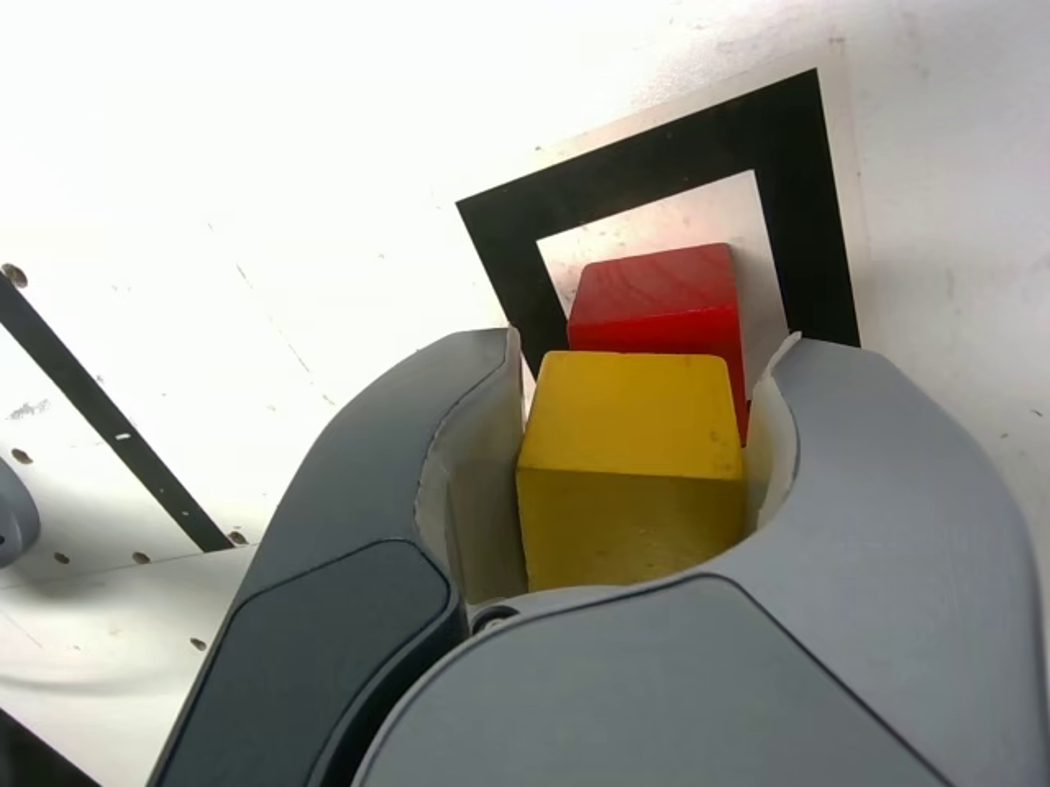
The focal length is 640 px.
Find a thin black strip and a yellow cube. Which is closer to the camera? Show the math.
Thin black strip: at (107, 425), depth ≈ 26.4 cm
Yellow cube: at (629, 463), depth ≈ 10.9 cm
Compare the depths: 10.9 < 26.4
Closer to the camera: yellow cube
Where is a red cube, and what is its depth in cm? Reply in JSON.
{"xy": [665, 302], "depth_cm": 15.4}
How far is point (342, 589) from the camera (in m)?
0.071
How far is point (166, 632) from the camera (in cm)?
34.8
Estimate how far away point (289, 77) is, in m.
0.174
